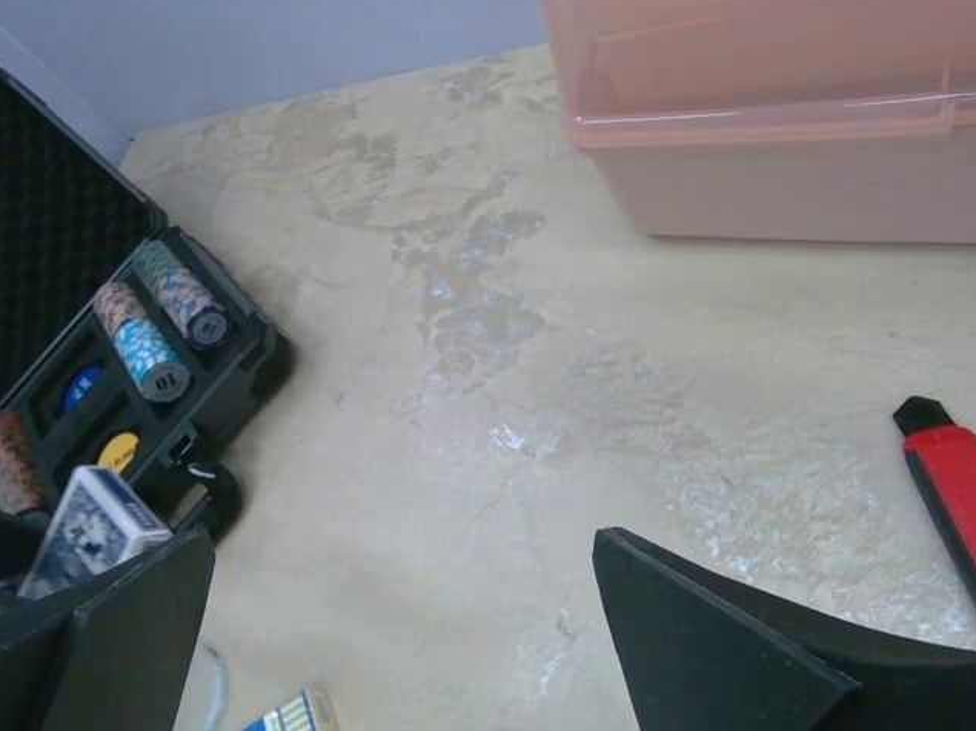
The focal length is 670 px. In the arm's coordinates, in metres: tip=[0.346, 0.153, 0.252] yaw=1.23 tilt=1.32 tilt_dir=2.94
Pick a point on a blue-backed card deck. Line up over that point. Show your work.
Blue-backed card deck: at (105, 527)
Where the gripper would land: (642, 665)
Offset right in the picture ≈ -0.208 m
Offset up in the picture ≈ 0.059 m
Picture right, in the arm's axes = (cos(yaw), sin(yaw)) = (cos(1.23), sin(1.23)) = (0.334, 0.942)
Picture up, in the arm's axes = (-sin(yaw), cos(yaw)) = (-0.942, 0.334)
Move = offset right * picture right + offset up * picture up = -0.208 * (0.334, 0.942) + 0.059 * (-0.942, 0.334) = (-0.125, -0.176) m
New position = tip + move = (0.346, 0.153) + (-0.125, -0.176) = (0.221, -0.023) m
Length of the move = sqrt((-0.125)^2 + (-0.176)^2) = 0.216 m
Lined up to begin with (within 0.02 m)? 0.216 >= 0.02, so no
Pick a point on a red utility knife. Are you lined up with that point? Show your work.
Red utility knife: at (969, 486)
Where the gripper would land: (642, 665)
Offset right in the picture ≈ 0.151 m
Offset up in the picture ≈ 0.056 m
Picture right, in the arm's axes = (cos(yaw), sin(yaw)) = (cos(1.23), sin(1.23)) = (0.334, 0.942)
Picture up, in the arm's axes = (-sin(yaw), cos(yaw)) = (-0.942, 0.334)
Move = offset right * picture right + offset up * picture up = 0.151 * (0.334, 0.942) + 0.056 * (-0.942, 0.334) = (-0.002, 0.161) m
New position = tip + move = (0.346, 0.153) + (-0.002, 0.161) = (0.344, 0.314) m
Length of the move = sqrt((-0.002)^2 + 0.161^2) = 0.161 m
Lined up (within 0.02 m)? 0.161 >= 0.02, so no
